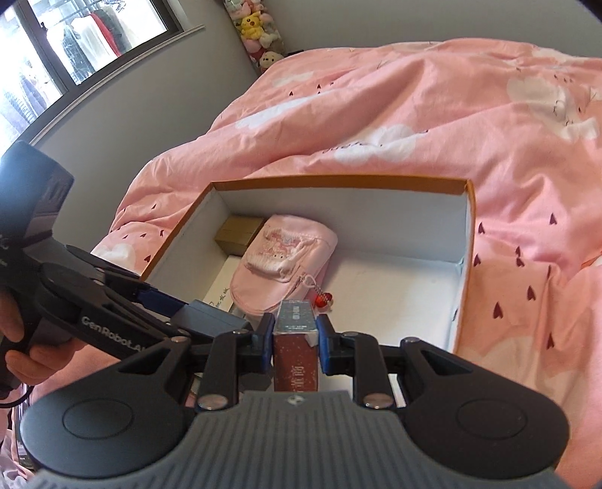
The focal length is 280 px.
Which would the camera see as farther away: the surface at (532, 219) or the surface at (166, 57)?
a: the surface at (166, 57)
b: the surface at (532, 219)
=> a
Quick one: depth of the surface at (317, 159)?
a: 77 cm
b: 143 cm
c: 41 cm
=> c
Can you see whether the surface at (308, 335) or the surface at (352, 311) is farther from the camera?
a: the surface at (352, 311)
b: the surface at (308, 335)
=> a
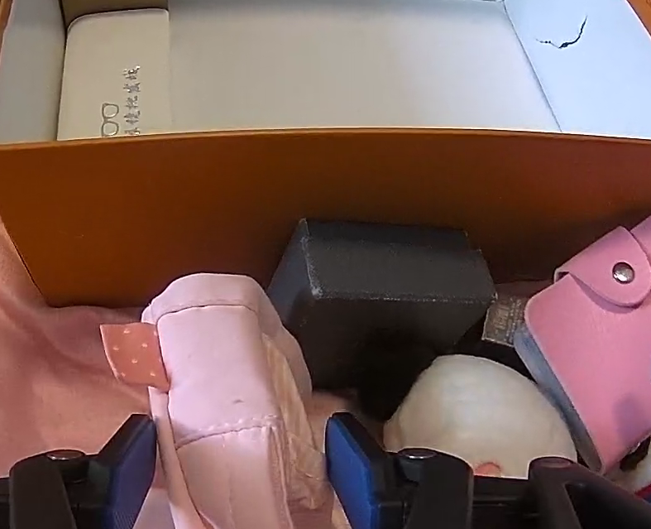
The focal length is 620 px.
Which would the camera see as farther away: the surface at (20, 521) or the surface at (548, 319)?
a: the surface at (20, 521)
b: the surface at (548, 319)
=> b
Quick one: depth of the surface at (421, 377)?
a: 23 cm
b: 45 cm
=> a
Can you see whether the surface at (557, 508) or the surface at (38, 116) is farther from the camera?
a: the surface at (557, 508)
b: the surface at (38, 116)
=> b
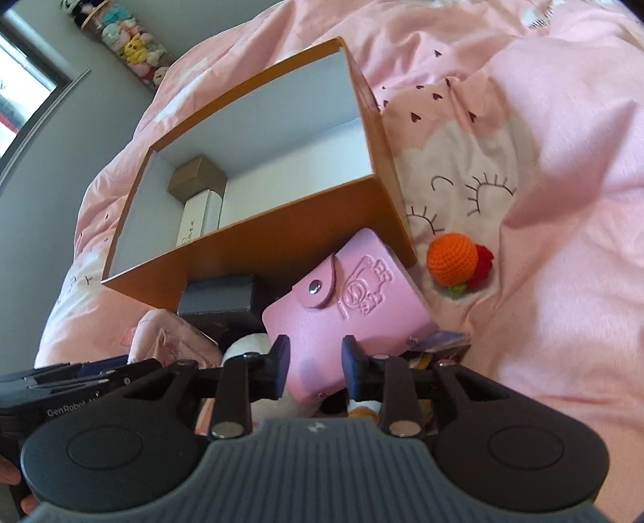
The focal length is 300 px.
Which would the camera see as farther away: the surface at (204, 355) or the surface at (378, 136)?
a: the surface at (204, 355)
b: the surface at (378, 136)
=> a
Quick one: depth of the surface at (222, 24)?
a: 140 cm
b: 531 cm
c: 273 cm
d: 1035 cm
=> a
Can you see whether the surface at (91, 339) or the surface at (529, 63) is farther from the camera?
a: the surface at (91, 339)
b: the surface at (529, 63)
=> a
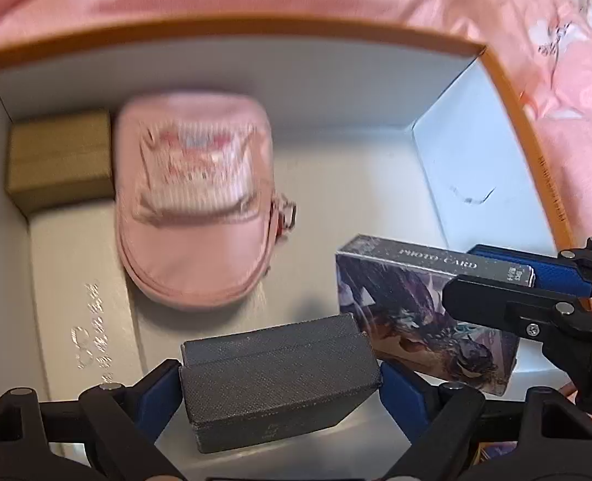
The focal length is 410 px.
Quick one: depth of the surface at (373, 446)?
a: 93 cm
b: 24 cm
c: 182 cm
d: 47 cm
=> b
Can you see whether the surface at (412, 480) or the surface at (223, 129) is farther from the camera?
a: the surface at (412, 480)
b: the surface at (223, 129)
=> b
